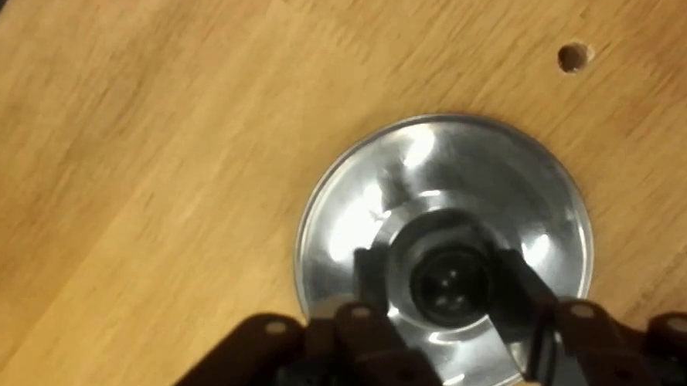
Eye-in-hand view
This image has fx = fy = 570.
The actual distance between the dark knob at x=451, y=286 and the lid at x=466, y=151 is close to 4.4 cm.
Relative to the camera, the lid at x=466, y=151 sits at a depth of 17.8 cm.
The dark knob at x=451, y=286 is at a depth of 16.2 cm.
A string stretched from point x=208, y=320 to point x=425, y=130 would measure 9.8 cm.
Seen from the camera, point x=30, y=15 lies at a depth of 18.3 cm.
Measured from the camera, point x=345, y=201 is 18.2 cm away.
Point x=120, y=122 sits 18.7 cm from the camera.
Point x=546, y=218 and point x=30, y=15 are 17.6 cm apart.
